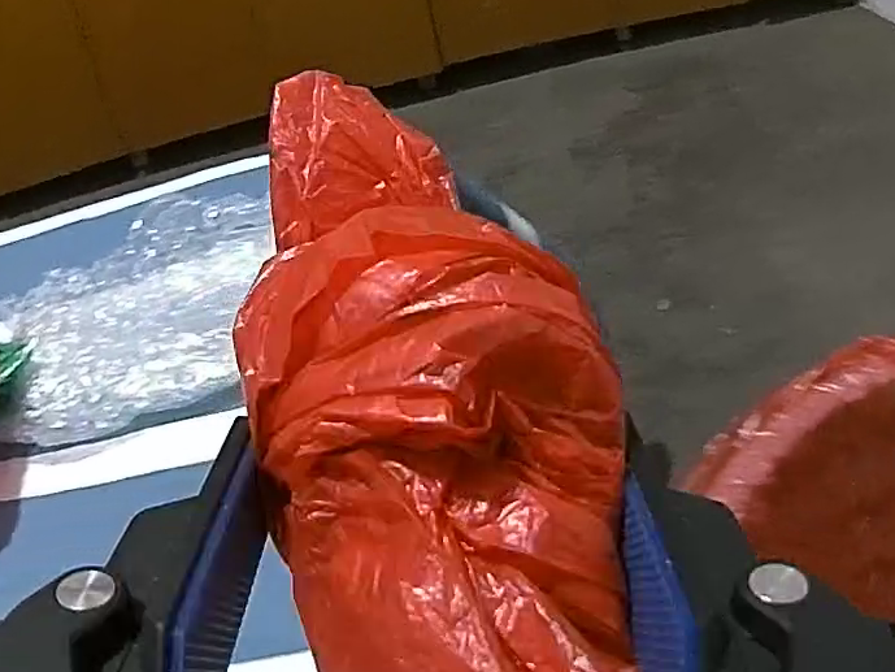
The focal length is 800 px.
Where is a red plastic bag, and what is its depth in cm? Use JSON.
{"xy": [431, 382], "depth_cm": 9.8}
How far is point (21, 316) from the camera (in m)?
0.40
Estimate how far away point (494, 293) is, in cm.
11.0
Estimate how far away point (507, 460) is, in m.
0.10
